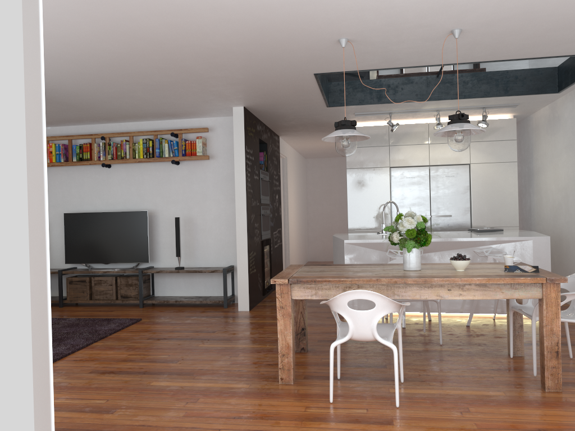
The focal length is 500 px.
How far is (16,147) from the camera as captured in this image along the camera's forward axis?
166cm

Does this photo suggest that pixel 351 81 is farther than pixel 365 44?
Yes

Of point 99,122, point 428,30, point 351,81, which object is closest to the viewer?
point 428,30

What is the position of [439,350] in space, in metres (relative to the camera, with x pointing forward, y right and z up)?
(4.17, 1.27, -1.13)

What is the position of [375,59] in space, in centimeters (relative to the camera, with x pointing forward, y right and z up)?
(434, 77, 136)

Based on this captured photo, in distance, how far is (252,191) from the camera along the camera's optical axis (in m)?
6.40

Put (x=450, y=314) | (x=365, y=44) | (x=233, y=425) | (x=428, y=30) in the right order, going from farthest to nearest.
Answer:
(x=450, y=314) > (x=365, y=44) > (x=428, y=30) > (x=233, y=425)

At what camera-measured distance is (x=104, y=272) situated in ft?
21.7

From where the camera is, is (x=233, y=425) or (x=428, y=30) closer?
(x=233, y=425)

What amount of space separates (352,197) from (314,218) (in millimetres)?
4741

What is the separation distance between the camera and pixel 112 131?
6.95 m

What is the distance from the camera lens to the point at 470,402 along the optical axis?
3035mm

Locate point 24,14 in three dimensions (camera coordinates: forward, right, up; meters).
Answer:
(1.67, -0.88, 0.67)

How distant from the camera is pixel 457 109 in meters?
6.50

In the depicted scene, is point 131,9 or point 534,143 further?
point 534,143

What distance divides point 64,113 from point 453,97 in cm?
479

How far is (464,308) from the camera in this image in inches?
211

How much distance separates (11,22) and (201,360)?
3.05m

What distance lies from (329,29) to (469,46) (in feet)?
4.19

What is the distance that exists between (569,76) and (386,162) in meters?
2.59

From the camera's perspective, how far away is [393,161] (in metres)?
7.29

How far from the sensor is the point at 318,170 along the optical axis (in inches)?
476

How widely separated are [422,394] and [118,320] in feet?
12.1
